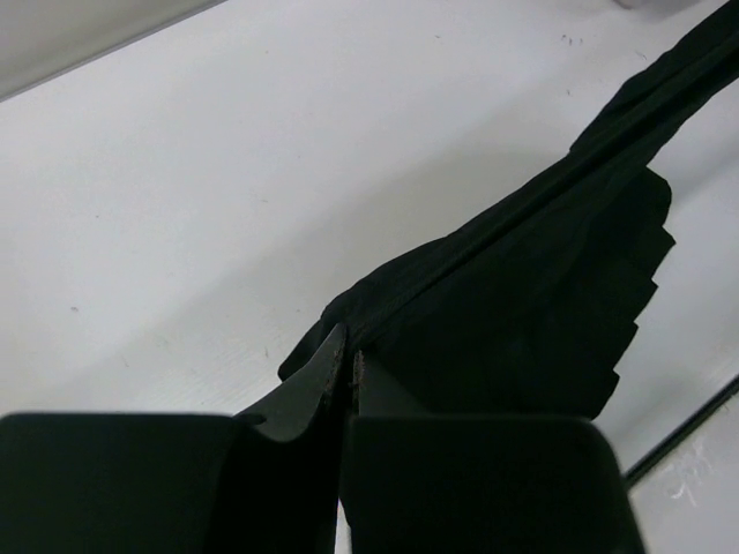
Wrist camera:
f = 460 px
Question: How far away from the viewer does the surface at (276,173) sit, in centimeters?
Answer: 49.6 cm

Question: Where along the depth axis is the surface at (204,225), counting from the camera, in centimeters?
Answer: 47.4 cm

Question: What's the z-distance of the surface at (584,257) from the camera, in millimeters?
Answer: 455 mm

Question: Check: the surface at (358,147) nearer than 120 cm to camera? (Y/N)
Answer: Y

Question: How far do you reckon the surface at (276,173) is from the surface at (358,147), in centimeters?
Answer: 9.6 cm

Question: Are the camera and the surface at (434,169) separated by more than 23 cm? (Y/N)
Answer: Y

